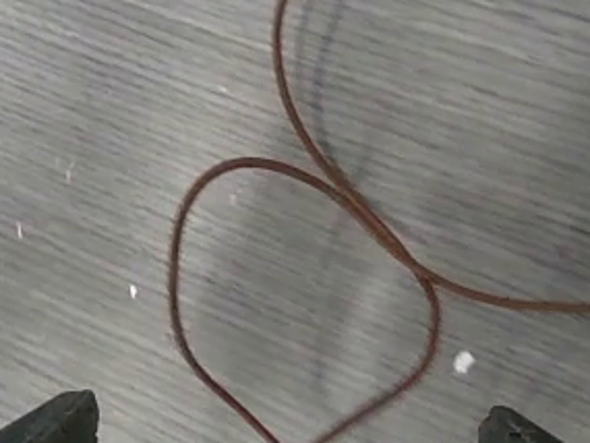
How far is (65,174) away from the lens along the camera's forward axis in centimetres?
19.6

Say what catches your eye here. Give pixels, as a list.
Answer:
- cables [346, 203]

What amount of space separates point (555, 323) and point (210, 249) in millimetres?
77

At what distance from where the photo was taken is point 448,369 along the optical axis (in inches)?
6.67

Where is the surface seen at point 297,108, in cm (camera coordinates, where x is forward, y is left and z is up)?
(17.2, 0.0, 2.3)

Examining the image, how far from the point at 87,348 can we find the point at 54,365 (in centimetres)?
1.2

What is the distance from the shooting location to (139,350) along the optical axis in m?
0.197

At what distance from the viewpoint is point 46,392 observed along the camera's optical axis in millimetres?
210

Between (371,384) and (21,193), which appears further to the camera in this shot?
(21,193)

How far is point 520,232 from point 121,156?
0.298 feet

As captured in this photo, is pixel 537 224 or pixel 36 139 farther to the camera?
pixel 36 139

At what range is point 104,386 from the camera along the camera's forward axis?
0.665 feet

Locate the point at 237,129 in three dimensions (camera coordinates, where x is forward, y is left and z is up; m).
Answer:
(0.178, 0.012, 0.019)

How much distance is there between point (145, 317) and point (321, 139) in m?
0.062

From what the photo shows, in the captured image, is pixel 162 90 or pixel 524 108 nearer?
pixel 524 108

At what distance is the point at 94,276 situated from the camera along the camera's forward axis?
198 mm

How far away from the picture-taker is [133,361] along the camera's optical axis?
0.650ft

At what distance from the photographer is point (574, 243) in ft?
0.512
